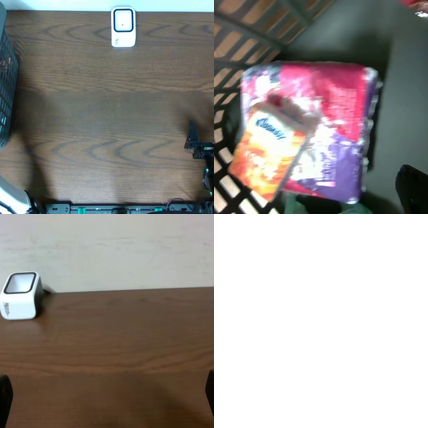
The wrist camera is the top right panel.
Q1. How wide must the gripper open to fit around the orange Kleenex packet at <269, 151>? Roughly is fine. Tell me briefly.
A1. The width across the orange Kleenex packet at <269, 151> works out to 2 in.

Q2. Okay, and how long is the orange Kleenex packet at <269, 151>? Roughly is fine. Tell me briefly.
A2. A ruler laid along the orange Kleenex packet at <269, 151> would read about 3 in.

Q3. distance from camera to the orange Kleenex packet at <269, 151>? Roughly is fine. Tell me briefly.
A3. The orange Kleenex packet at <269, 151> sits 6 in from the camera.

